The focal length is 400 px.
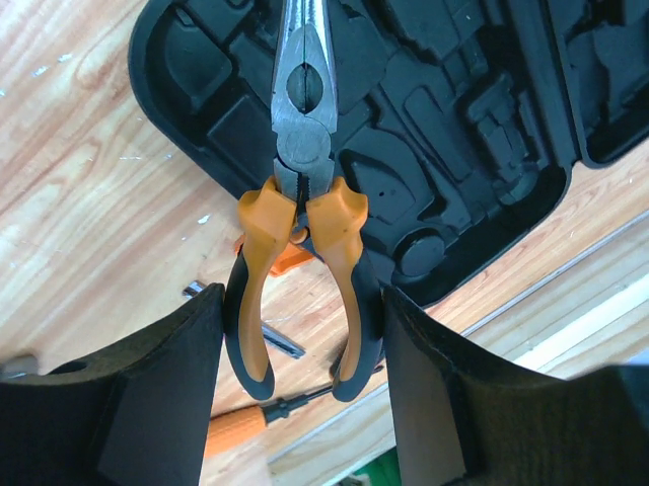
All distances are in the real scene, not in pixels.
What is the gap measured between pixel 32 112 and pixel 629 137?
1.096 ft

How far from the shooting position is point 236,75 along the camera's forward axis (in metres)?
0.159

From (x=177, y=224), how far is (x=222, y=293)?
0.291 feet

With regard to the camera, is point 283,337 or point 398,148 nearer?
point 398,148

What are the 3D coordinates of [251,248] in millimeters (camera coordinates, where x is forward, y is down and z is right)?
(119, 3, -21)

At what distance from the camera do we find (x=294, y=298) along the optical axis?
0.278 metres

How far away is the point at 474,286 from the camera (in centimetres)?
35.7

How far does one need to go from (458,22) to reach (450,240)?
15.8 centimetres

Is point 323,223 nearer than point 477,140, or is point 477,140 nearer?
point 323,223

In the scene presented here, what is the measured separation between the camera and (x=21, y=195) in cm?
17.0

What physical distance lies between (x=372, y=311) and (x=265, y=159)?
0.082 m

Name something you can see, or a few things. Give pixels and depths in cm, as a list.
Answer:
- pliers [301,192]: 11.3 cm
- open case [447,152]: 23.3 cm

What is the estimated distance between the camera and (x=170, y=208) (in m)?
0.199

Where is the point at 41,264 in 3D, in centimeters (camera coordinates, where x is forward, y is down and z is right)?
(19.2, 1.2, -13.8)

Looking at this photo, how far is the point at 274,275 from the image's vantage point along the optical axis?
9.66 inches

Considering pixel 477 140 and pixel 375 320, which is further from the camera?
pixel 477 140

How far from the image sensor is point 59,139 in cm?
16.1

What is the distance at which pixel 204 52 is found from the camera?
154mm
